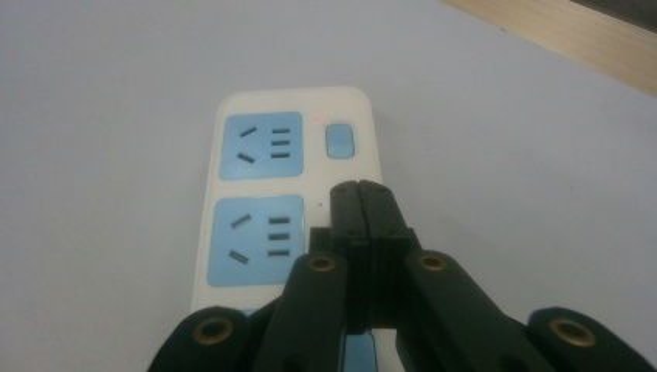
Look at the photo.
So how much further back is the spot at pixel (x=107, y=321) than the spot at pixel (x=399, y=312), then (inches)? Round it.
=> 2 in
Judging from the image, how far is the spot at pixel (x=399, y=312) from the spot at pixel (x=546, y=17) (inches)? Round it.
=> 11 in
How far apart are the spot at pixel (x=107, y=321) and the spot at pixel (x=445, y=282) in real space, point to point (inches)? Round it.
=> 5 in
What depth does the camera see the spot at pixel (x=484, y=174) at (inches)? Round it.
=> 7 in
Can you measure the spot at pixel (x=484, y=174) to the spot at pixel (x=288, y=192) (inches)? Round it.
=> 4 in
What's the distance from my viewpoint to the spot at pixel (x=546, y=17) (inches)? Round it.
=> 10 in
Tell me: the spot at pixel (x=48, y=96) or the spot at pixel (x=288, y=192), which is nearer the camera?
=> the spot at pixel (x=288, y=192)
